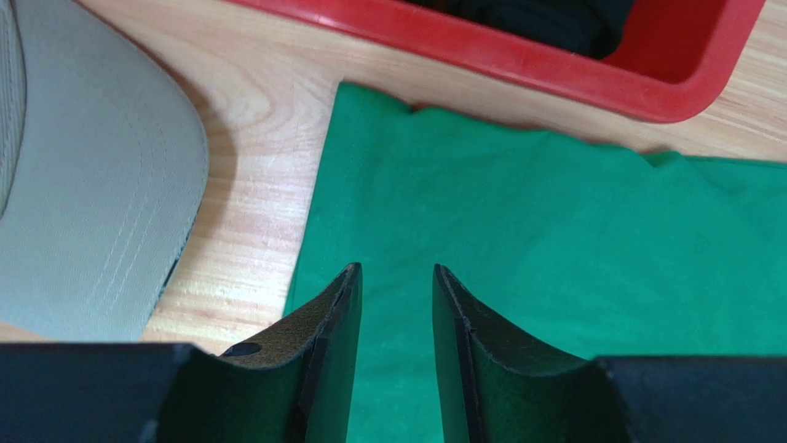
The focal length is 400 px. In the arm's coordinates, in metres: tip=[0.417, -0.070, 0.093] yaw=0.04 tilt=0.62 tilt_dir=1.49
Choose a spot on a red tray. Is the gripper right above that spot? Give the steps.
Red tray: at (656, 82)
Where the gripper would land: (386, 222)
Gap right in the image ≈ 0.090 m
Gap up in the image ≈ 0.070 m
Image right, in the arm's axes = (cos(yaw), sin(yaw)) = (cos(0.04), sin(0.04)) = (0.999, 0.040)
Image up, in the arm's axes = (-sin(yaw), cos(yaw)) = (-0.040, 0.999)
Move = gap right × image right + gap up × image up = 0.090 × (0.999, 0.040) + 0.070 × (-0.040, 0.999) = (0.087, 0.074) m
Goal = tip + move = (0.417, -0.070) + (0.087, 0.074) = (0.504, 0.004) m
Distance to move = √(0.087² + 0.074²) = 0.114 m
Lined up (within 0.02 m)? 0.114 ≥ 0.02, so no
